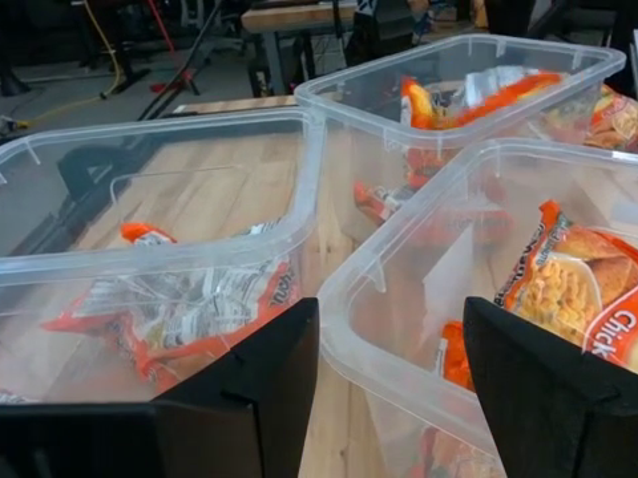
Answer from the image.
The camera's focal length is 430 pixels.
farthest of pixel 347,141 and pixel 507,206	pixel 347,141
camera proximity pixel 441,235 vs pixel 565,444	pixel 565,444
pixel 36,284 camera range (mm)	218
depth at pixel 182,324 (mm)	254
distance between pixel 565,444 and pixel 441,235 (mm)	176
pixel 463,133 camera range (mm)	271
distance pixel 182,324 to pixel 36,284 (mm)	74
